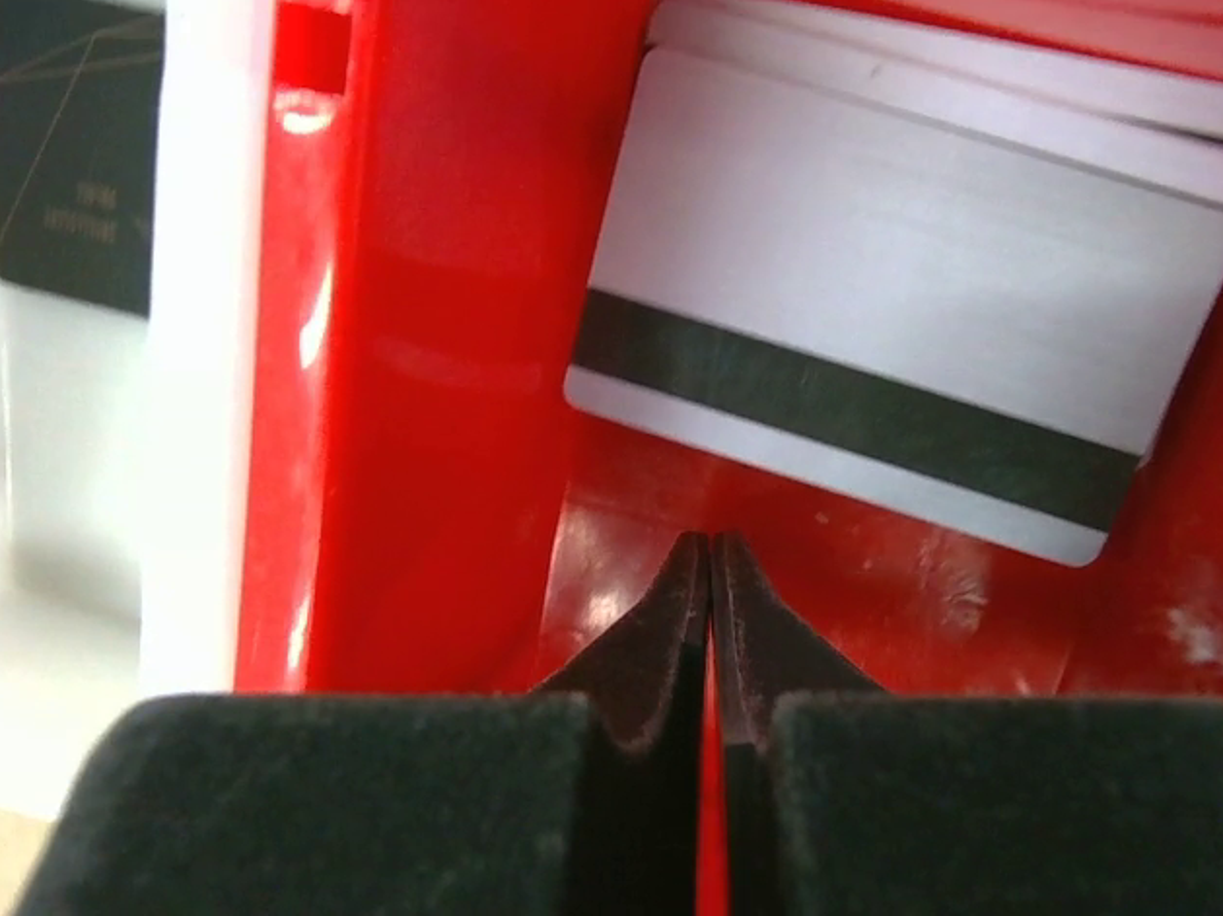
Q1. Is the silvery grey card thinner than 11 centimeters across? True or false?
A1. True

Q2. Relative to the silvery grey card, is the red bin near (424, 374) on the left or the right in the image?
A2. Left

